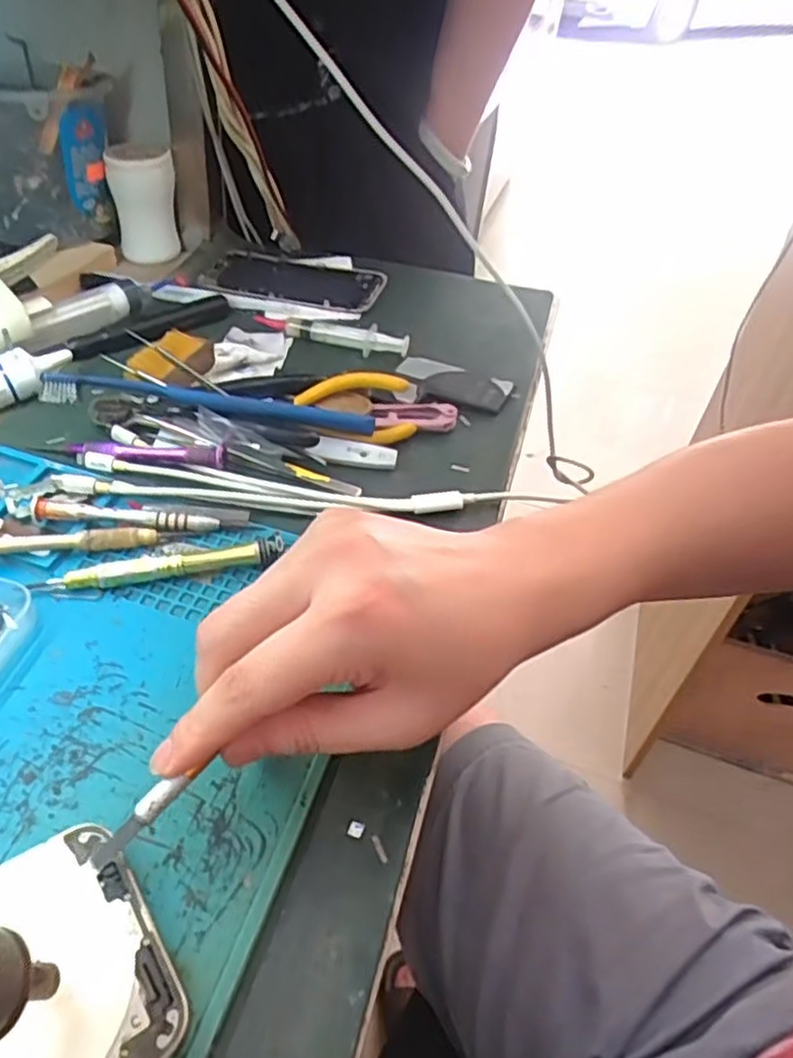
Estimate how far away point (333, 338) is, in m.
0.51
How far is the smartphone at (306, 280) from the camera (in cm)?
59.3
